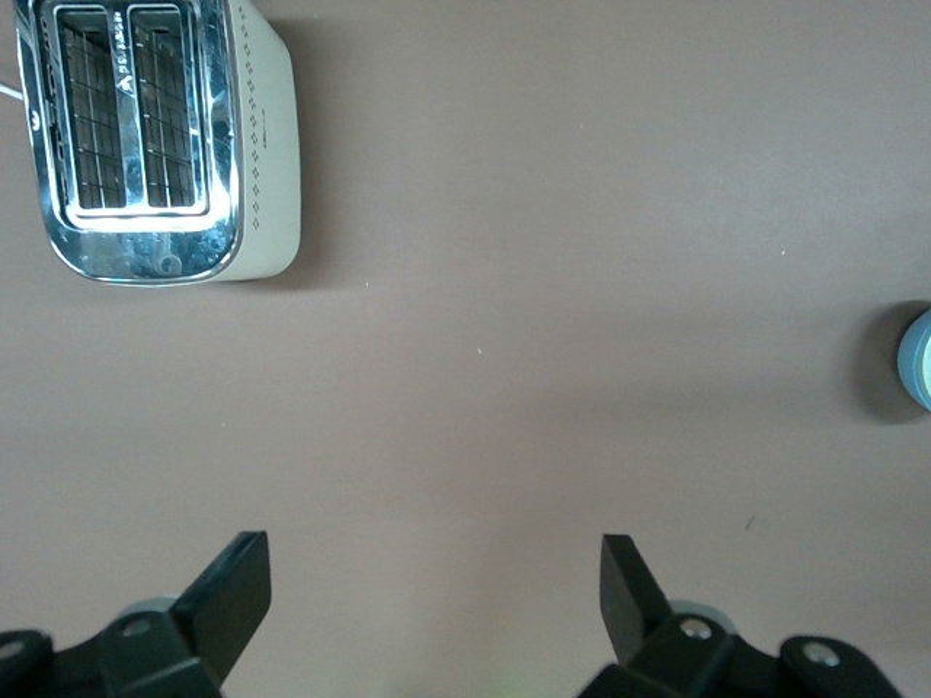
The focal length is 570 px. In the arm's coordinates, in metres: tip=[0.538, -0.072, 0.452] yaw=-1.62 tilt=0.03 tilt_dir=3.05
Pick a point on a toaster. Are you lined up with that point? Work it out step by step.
Toaster: at (163, 105)
Spot straight below the gripper: (461, 362)
Offset right in the image ≈ -0.230 m
Offset up in the image ≈ 0.230 m
Image right, in the arm's axes = (cos(yaw), sin(yaw)) = (cos(-1.62), sin(-1.62)) = (-0.049, -0.999)
Image up, in the arm's axes = (-sin(yaw), cos(yaw)) = (0.999, -0.049)
Move = offset right * image right + offset up * image up = -0.230 * (-0.049, -0.999) + 0.230 * (0.999, -0.049) = (0.241, 0.218) m
Goal = tip + move = (0.538, -0.072) + (0.241, 0.218) = (0.779, 0.146) m
Distance to move = sqrt(0.241^2 + 0.218^2) = 0.325 m
Lined up (within 0.02 m)? 0.325 >= 0.02, so no
